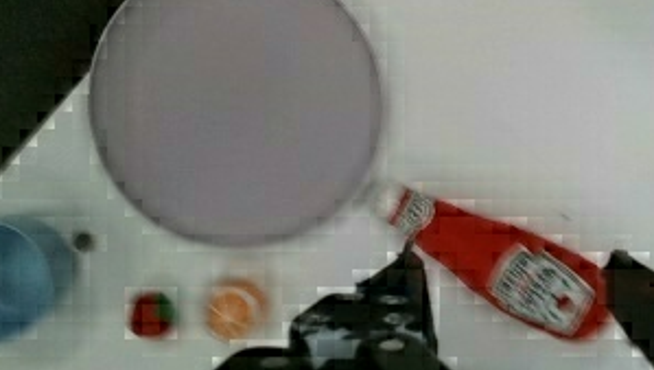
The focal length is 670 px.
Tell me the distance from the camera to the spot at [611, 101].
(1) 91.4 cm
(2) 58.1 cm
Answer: (2)
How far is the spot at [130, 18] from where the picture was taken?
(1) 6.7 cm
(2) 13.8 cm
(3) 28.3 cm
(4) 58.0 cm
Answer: (4)
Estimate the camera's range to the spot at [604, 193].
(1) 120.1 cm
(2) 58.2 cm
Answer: (2)
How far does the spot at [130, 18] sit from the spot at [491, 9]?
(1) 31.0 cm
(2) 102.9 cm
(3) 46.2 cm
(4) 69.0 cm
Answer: (1)
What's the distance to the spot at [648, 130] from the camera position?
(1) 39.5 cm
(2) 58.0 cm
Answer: (2)
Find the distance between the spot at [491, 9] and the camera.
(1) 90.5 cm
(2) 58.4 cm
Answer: (2)
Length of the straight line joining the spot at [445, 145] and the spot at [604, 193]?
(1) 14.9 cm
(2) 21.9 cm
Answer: (1)
